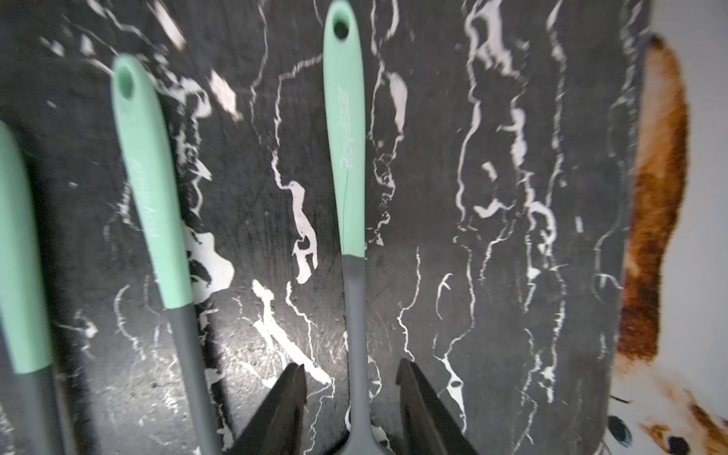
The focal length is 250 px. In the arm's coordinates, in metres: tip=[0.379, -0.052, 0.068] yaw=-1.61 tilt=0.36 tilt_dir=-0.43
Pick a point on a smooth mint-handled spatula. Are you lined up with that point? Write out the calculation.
Smooth mint-handled spatula: pixel (342, 48)
Going straight down, the gripper lands at: (342, 315)
Gap right in the picture ≈ -0.002 m
Gap up in the picture ≈ 0.124 m
Picture right, in the arm's axes = (cos(yaw), sin(yaw)) = (cos(-1.61), sin(-1.61)) = (-0.039, -0.999)
Picture up, in the arm's axes = (-sin(yaw), cos(yaw)) = (0.999, -0.039)
Move = gap right × picture right + gap up × picture up = -0.002 × (-0.039, -0.999) + 0.124 × (0.999, -0.039) = (0.124, -0.003) m
Goal = tip + move = (0.379, -0.052) + (0.124, -0.003) = (0.503, -0.055) m
Distance to move = √(0.124² + (-0.003)²) = 0.124 m
Lined up (within 0.02 m)? 0.124 ≥ 0.02, so no
